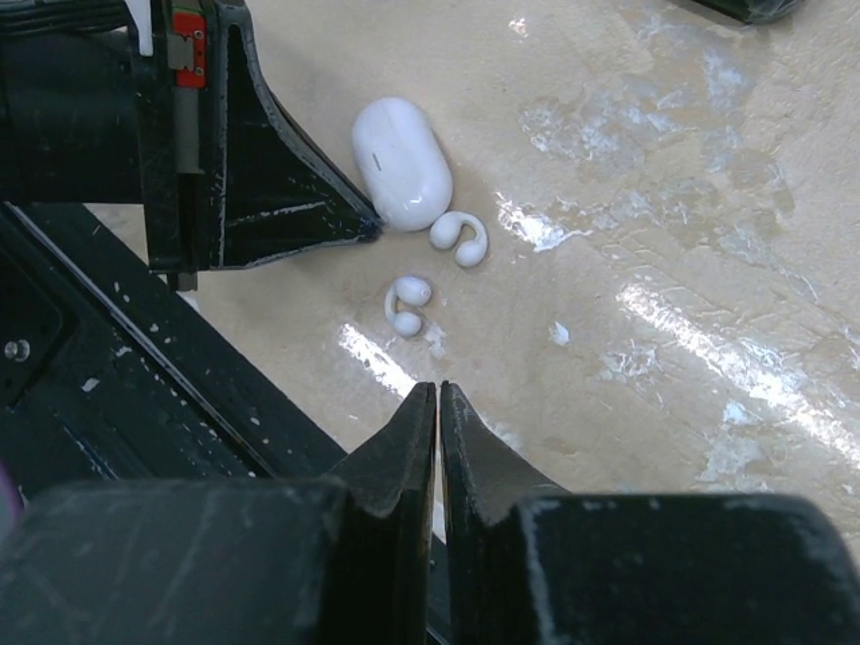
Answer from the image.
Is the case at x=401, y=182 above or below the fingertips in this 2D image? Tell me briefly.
The case at x=401, y=182 appears above the fingertips in the 2D image.

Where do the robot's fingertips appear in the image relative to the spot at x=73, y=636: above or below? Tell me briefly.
In the image, the robot's fingertips are above the spot at x=73, y=636.

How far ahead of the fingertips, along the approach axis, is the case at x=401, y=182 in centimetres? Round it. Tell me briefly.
Still 12 cm.

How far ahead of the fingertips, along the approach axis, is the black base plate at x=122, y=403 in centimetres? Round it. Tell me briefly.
Still 8 cm.

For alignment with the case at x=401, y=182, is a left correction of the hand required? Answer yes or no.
yes

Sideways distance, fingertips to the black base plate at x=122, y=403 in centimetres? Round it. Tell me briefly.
Roughly 18 cm to the left.

